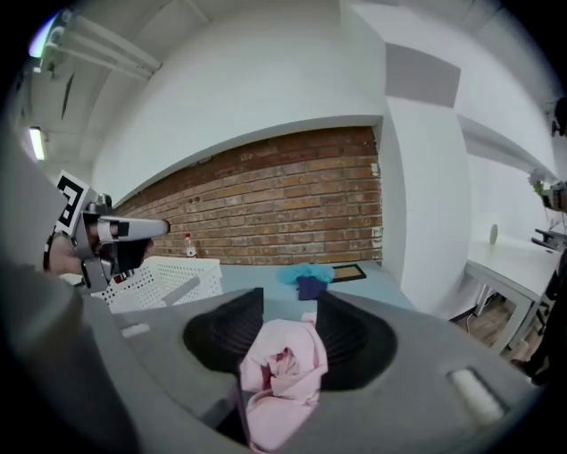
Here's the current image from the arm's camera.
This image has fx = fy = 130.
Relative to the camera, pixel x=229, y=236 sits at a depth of 79.3cm.
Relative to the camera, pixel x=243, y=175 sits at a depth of 70.5cm.
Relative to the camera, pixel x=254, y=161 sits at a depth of 67.6cm.
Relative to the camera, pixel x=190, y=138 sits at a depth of 59.2cm.
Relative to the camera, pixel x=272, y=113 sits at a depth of 48.2cm.
